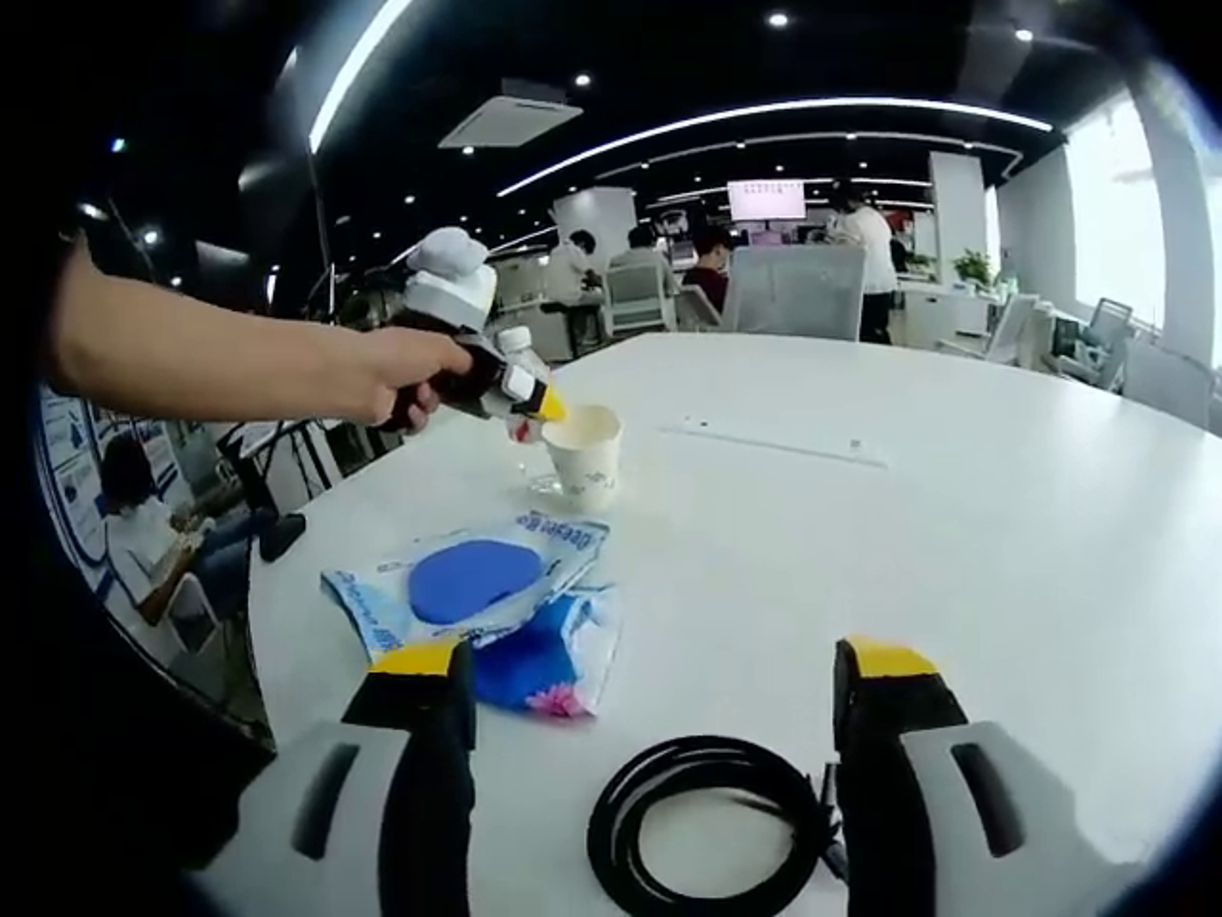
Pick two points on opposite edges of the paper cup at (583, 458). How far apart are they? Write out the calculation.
Physical size: about 5.9 cm
Endpoints: (552, 458), (617, 458)
Apparent size = 617 - 552 = 65 px
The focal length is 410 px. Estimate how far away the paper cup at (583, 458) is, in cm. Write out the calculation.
Depth = focal length * physical size / apparent size = 410 * 5.9 / 65 = 37.2 cm
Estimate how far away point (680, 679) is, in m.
0.22
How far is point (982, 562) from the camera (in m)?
0.24
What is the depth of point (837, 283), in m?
0.94
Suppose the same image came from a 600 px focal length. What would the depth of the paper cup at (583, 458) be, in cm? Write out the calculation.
Depth = focal length * physical size / apparent size = 600 * 5.9 / 65 = 54.5 cm
